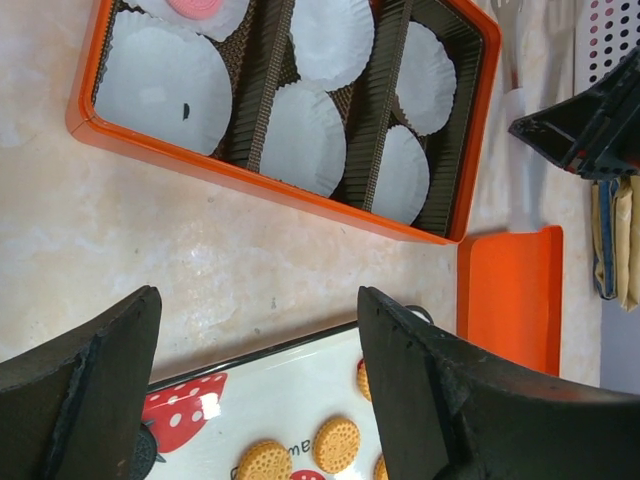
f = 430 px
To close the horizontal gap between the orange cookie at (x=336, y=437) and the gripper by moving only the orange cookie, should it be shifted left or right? Left
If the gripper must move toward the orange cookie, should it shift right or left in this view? Right
